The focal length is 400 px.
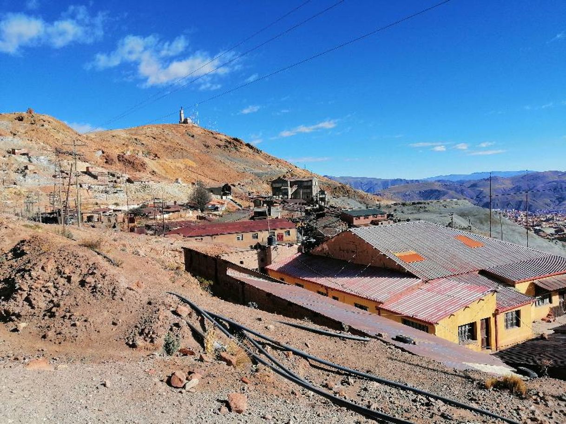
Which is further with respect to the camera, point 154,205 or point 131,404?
point 154,205

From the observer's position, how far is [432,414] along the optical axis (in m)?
5.95

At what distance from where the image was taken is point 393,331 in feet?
37.2

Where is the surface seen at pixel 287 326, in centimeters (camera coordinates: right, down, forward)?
(10, 272, 958)

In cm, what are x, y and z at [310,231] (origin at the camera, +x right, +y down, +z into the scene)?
(288, 208, 4216)

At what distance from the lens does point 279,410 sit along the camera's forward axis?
18.7 ft

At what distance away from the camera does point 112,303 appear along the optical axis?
29.1ft

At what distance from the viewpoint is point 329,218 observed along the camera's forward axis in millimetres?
48344

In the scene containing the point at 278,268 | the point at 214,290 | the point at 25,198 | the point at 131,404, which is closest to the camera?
the point at 131,404

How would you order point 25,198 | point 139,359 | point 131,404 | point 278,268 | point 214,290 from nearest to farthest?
point 131,404
point 139,359
point 214,290
point 278,268
point 25,198

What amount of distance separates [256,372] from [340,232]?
1729 centimetres

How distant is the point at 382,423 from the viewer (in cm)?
568

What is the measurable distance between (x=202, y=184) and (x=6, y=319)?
68638 millimetres

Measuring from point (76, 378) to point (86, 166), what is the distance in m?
66.4

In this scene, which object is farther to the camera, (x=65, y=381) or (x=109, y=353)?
(x=109, y=353)

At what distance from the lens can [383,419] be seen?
5.74 metres

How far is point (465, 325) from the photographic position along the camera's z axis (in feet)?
51.7

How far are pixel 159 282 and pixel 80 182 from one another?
170 ft

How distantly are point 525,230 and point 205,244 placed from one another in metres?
40.1

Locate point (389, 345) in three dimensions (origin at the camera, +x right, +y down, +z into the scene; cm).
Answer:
(246, 309, 937)

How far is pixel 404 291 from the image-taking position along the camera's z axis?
57.2 feet

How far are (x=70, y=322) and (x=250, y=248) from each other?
2195cm

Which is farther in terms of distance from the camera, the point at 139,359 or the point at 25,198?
the point at 25,198
